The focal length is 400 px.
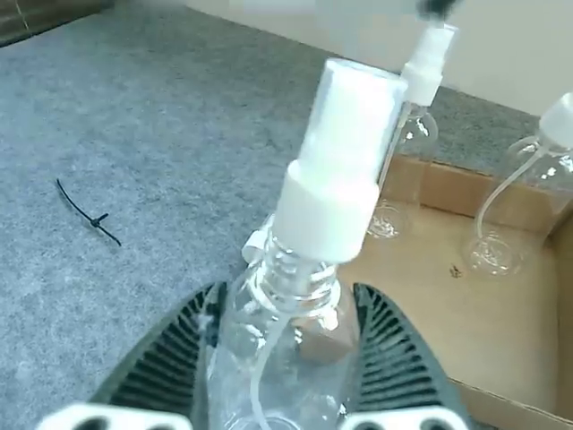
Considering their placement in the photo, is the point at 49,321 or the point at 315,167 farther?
the point at 49,321

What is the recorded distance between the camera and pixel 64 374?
0.773ft

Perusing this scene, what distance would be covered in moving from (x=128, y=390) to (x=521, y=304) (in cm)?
25.4

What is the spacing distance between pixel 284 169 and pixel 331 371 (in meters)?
0.26

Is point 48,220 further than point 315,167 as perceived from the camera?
Yes

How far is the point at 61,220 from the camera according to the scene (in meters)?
0.32

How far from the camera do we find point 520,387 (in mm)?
224

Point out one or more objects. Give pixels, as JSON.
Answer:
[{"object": "clear bottle", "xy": [286, 277]}]

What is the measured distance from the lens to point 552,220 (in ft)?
0.81

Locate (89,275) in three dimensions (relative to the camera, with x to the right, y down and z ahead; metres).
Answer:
(-0.144, 0.042, 0.283)

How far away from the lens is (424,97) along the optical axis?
222 millimetres

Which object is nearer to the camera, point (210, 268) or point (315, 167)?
point (315, 167)

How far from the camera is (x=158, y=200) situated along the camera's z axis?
0.33 m

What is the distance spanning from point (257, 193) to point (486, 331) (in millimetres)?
195

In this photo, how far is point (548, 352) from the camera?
0.780ft

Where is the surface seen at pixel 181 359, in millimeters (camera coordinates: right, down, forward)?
(-26, 33, 93)

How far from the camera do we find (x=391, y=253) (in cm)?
29.0

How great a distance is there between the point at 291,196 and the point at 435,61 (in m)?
0.17
